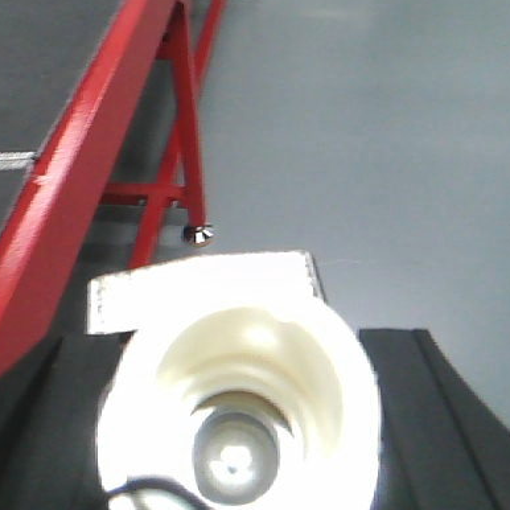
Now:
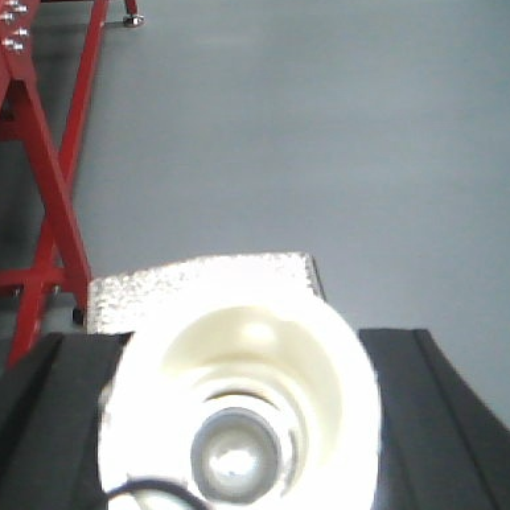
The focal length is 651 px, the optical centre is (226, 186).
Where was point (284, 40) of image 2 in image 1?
[392, 23]
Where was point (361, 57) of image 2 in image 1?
[469, 46]
